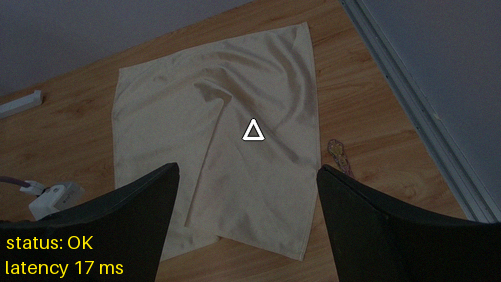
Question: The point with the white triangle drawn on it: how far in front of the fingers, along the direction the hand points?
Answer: 9.5 inches.

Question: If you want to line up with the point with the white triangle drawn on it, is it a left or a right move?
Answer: Right.

